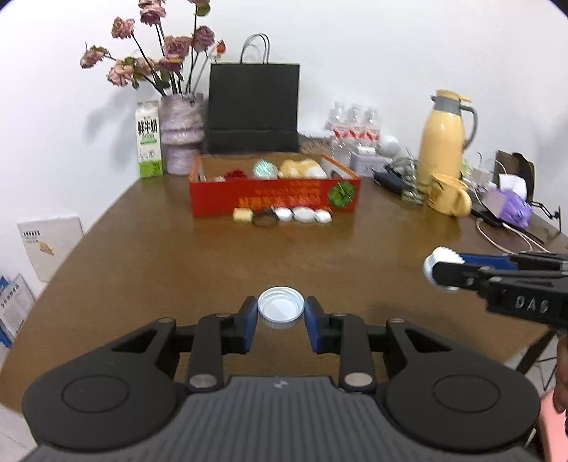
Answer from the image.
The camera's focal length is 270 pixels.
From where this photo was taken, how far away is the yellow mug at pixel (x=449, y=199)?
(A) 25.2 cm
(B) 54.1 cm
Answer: (B)
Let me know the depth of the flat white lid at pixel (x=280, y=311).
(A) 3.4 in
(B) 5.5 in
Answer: (B)
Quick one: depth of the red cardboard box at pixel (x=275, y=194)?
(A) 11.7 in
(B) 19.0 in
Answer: (B)
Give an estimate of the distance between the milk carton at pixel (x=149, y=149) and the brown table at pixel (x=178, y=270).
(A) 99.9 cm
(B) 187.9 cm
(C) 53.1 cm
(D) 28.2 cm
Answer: (C)
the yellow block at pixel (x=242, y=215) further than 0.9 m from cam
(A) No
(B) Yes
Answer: (A)
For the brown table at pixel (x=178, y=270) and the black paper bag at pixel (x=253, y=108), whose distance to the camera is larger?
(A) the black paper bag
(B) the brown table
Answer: (A)
